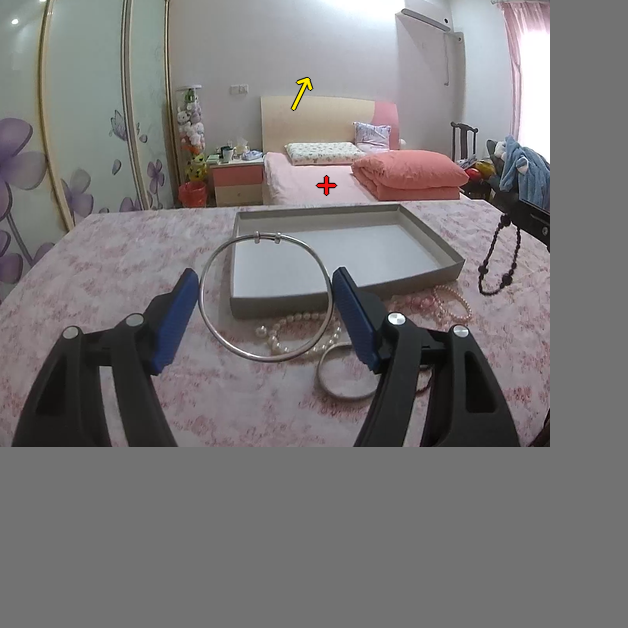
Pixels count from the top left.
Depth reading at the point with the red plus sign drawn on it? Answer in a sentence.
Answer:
From where the picture was taken, the point with the red plus sign drawn on it is about 4.9 ft away.
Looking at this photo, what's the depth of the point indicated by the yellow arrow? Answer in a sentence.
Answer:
The estimated depth of the point indicated by the yellow arrow from the camera is 6.6 ft.
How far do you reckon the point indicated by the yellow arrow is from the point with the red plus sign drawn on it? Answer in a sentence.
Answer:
A straight line from the point indicated by the yellow arrow to the point with the red plus sign drawn on it would be 4.1 ft long.
